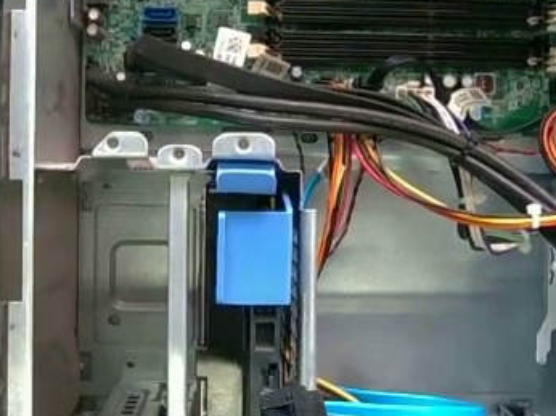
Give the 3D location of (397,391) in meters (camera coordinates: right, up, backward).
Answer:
(0.063, -0.097, -0.348)

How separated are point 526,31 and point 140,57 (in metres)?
0.20

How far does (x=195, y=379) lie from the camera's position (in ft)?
0.61

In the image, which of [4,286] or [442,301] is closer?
[4,286]

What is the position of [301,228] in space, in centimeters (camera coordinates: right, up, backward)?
(0.7, -0.6, -19.0)

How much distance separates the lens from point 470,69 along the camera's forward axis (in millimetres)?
321

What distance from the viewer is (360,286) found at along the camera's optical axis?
343mm

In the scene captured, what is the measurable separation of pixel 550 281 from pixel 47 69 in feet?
0.78

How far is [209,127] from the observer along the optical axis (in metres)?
0.32

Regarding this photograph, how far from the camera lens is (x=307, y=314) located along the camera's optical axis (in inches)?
7.54

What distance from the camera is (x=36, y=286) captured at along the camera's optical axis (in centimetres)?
25.1

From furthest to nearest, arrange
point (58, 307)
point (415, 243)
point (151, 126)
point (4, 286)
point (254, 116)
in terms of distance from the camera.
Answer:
point (415, 243)
point (151, 126)
point (58, 307)
point (254, 116)
point (4, 286)

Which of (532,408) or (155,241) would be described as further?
(532,408)

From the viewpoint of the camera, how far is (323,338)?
0.34 metres

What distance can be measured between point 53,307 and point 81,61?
0.12 metres

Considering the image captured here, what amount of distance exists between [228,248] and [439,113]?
0.472ft

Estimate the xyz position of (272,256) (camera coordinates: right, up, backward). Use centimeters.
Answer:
(-0.2, -1.3, -17.8)

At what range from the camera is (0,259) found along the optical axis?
0.528 feet

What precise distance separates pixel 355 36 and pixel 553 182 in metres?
0.12

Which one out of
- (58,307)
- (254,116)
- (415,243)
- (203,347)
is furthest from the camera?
(415,243)

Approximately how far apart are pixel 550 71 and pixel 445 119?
87 millimetres

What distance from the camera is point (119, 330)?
32.9 cm

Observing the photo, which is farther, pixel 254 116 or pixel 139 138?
pixel 254 116
